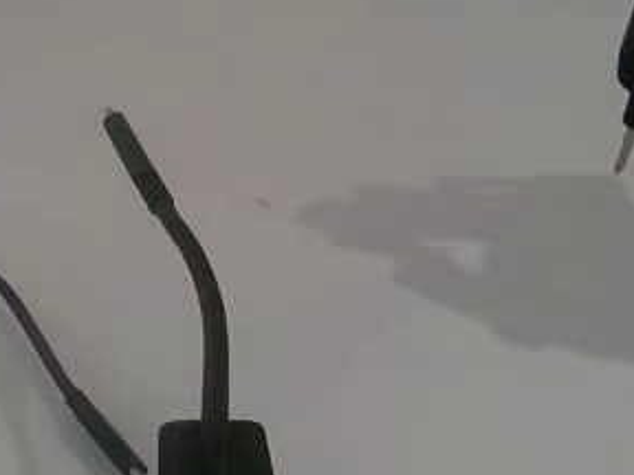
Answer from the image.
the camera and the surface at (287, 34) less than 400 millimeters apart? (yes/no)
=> No.
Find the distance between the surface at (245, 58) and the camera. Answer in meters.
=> 0.466 meters.
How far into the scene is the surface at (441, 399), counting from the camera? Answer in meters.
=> Depth: 0.284 meters.
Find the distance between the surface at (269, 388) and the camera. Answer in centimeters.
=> 28.6 centimeters from the camera.
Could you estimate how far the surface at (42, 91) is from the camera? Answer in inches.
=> The depth is 17.3 inches.
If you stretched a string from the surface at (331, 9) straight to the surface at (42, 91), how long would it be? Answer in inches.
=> About 6.6 inches apart.
